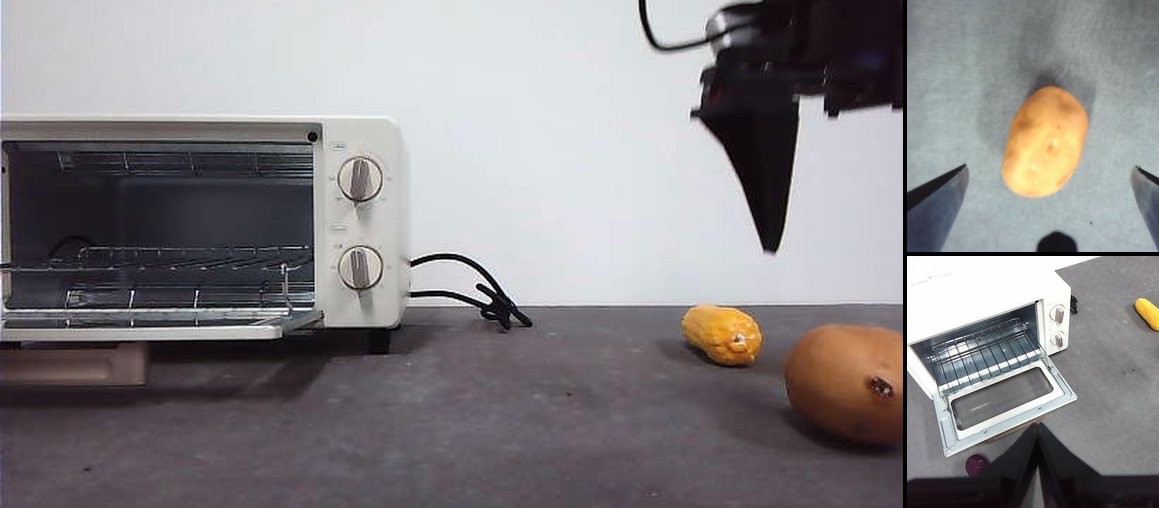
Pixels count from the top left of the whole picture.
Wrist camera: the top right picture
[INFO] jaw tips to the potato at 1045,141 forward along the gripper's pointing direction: 4.5 cm.
